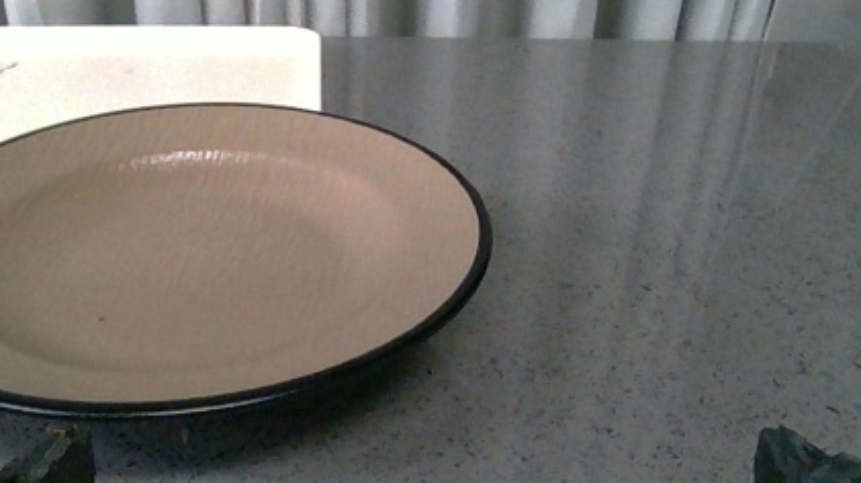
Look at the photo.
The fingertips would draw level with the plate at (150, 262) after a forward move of 212mm.
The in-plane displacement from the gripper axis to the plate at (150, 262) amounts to 86mm to the left and 95mm down.
